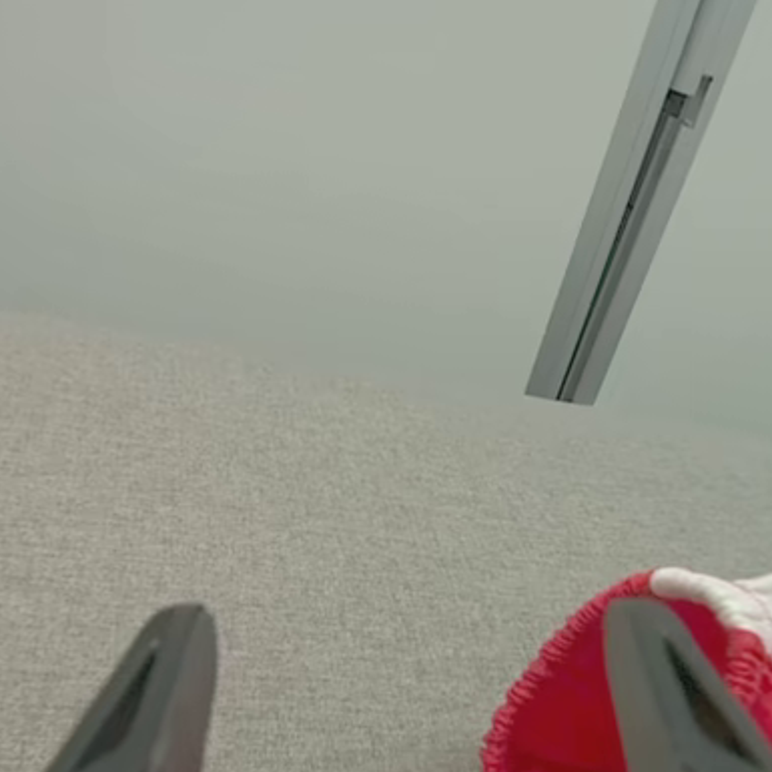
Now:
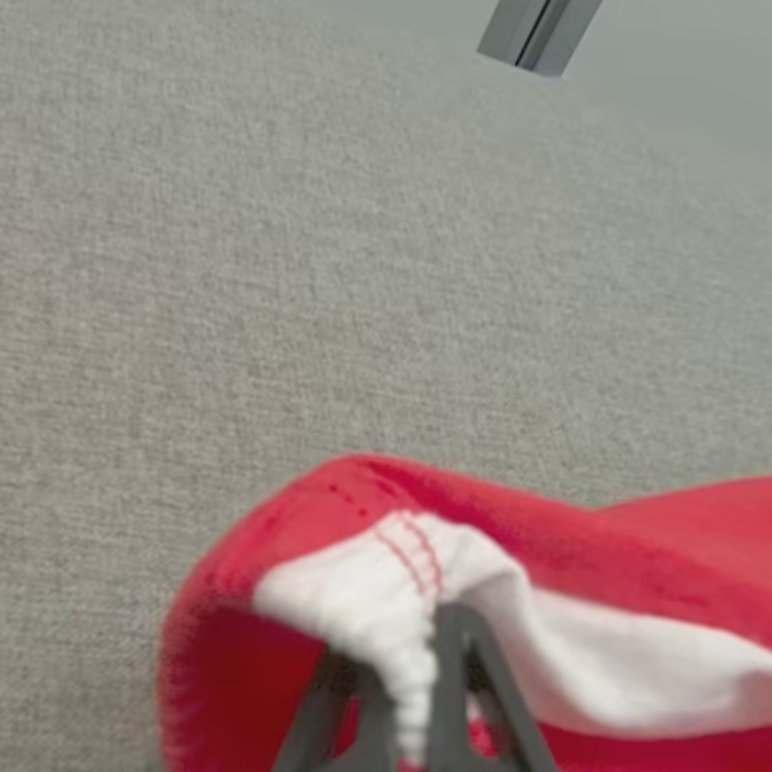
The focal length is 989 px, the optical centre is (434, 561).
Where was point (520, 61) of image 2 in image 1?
[559, 396]
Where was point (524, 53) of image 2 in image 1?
[562, 390]
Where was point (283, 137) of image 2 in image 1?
[404, 457]
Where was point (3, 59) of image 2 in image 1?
[228, 430]
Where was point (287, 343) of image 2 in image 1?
[426, 571]
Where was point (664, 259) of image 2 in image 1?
[677, 507]
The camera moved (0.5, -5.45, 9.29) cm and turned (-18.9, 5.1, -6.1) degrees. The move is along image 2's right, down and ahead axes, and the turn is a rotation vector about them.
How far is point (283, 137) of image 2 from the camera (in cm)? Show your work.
In image 1: (404, 457)
Lens distortion: small
With the camera's turn undone = (404, 457) rotated by (18.9, -5.1, 6.1) degrees = (339, 92)
Parallax in x = 339 - 283 = 56 px
Pixels from centre = 339 - 434 = -95 px
Depth = (focal length × move right - pixels from centre × move ahead) / parallax = (989 × 0.5 - (-95) × 9.29) / 56 = (494.5 - (-882.55)) / 56 = 1377.05 / 56 = 24.6 cm
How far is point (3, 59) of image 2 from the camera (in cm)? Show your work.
In image 1: (228, 430)
Lens distortion: too large to triangulate
Depth ≈ 22.2 cm
